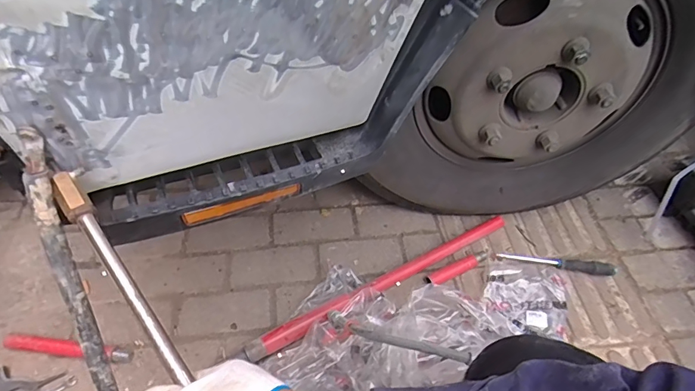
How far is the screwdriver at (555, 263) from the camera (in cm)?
98.8
